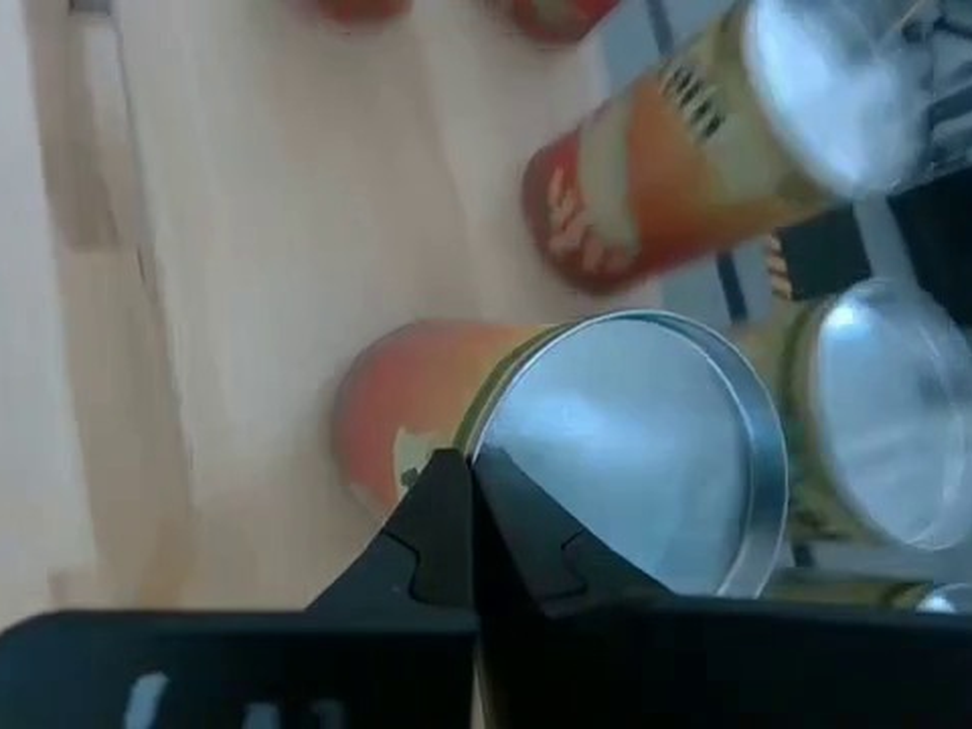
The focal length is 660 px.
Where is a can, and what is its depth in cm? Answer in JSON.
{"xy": [618, 397], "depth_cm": 12.4}
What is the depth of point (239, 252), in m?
0.205
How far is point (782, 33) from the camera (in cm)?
17.8
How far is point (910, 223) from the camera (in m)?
2.171
